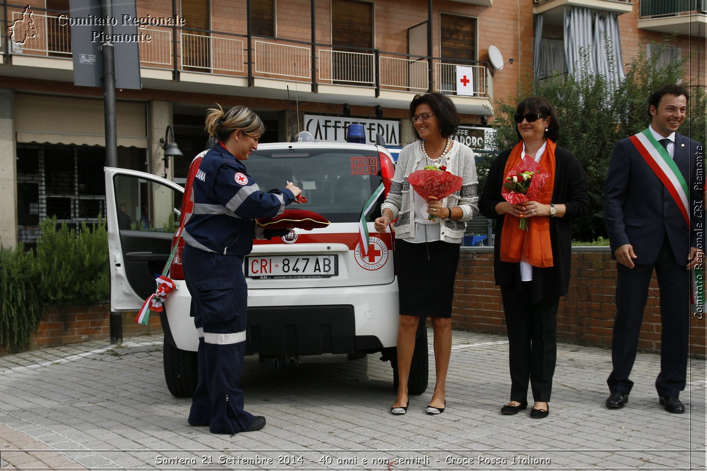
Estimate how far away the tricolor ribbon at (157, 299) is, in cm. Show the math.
Edge pixels: (170, 278), (139, 323)
True size ~ 36.0 cm
Size in pixels = sqrt((170 - 139)**2 + (323 - 278)**2) = 55 px
Focal length ~ 710 px
Distance = focal length * true size / size in pixels = 710 * 36.0 / 55 = 464.7 cm
